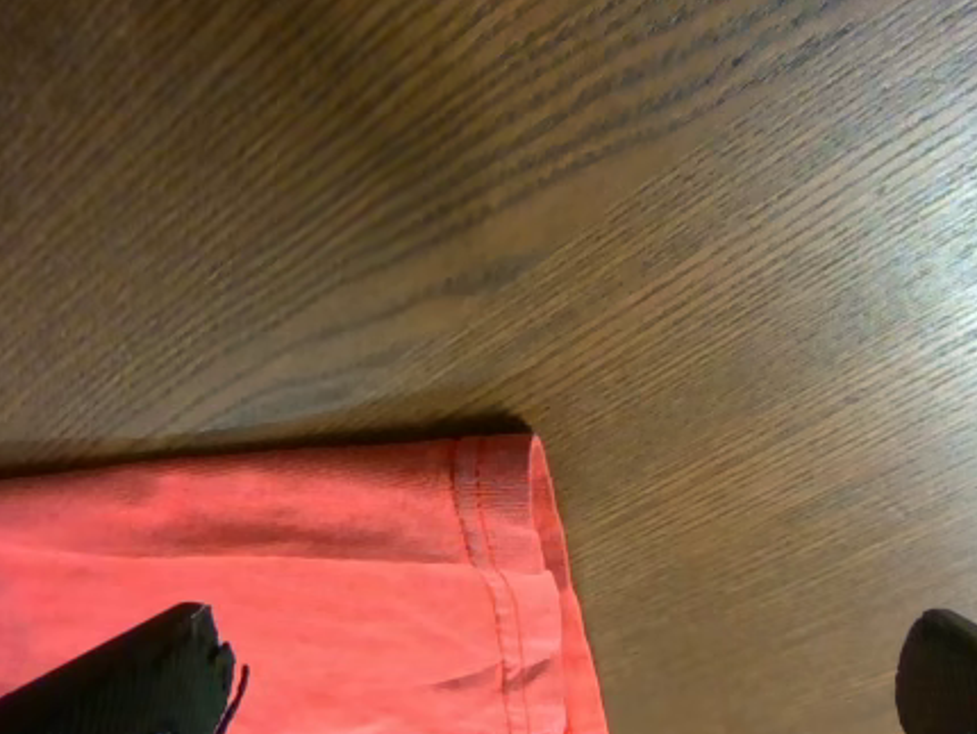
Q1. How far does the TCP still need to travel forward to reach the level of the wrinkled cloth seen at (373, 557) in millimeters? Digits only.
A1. 92

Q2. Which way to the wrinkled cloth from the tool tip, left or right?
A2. left

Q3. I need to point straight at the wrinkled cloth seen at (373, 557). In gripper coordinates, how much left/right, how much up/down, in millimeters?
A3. 52 left, 60 down

